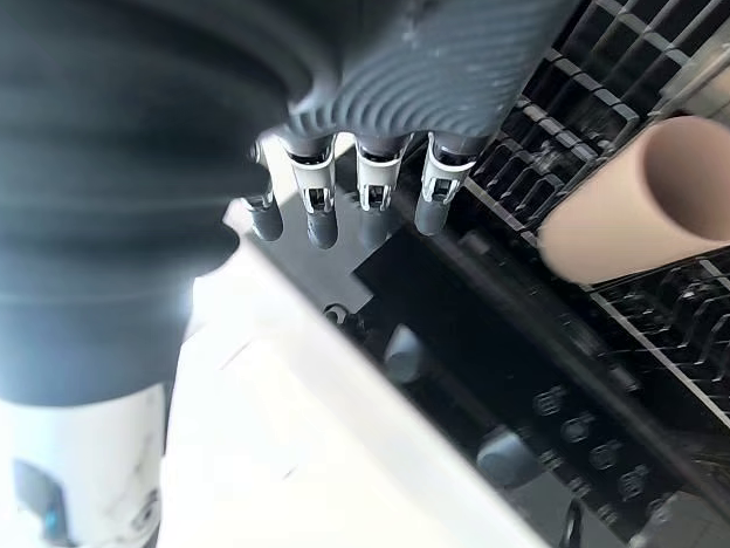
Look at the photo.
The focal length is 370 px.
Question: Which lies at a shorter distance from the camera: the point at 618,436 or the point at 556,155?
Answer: The point at 618,436

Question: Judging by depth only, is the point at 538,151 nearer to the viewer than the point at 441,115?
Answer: No

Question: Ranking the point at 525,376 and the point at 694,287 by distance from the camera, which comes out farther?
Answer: The point at 694,287

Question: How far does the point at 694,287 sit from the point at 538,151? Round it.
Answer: 0.19 m

